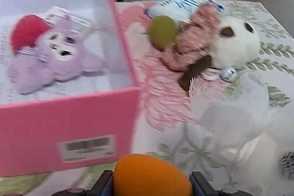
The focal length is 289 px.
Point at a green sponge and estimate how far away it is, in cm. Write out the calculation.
Position in the image: (163, 34)
Opposite edges: (154, 47), (170, 17)
Size in pixels = sqrt((170 - 154)**2 + (47 - 17)**2) = 34 px
Physical size ~ 4.9 cm
Distance from the camera = focal length * physical size / size in pixels = 289 * 4.9 / 34 = 41.7 cm
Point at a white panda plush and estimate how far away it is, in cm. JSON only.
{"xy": [233, 42], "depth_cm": 36.0}
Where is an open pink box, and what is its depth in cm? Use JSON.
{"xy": [19, 139], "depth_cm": 21.7}
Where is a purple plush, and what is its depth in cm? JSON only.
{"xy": [54, 62], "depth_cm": 32.3}
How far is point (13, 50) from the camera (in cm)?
35.4
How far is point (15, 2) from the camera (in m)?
0.40
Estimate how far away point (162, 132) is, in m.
0.32
